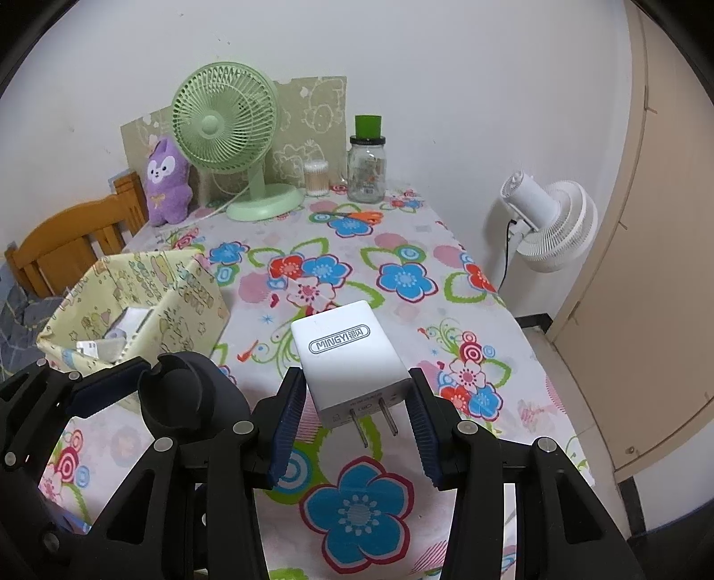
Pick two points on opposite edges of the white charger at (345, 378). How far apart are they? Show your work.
Actual size ≈ 3.7 cm
Edge pixels: (310, 391), (400, 360)
Apparent size = √((400 − 310)² + (391 − 360)²) = 95 px
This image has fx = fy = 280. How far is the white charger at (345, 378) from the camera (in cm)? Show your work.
Distance = focal length × actual size / apparent size = 280 × 3.7 / 95 = 10.9 cm
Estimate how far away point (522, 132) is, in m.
0.567
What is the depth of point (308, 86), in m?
0.470
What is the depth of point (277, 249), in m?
0.420
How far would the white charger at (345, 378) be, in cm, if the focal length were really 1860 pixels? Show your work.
Distance = focal length × actual size / apparent size = 1860 × 3.7 / 95 = 72.4 cm
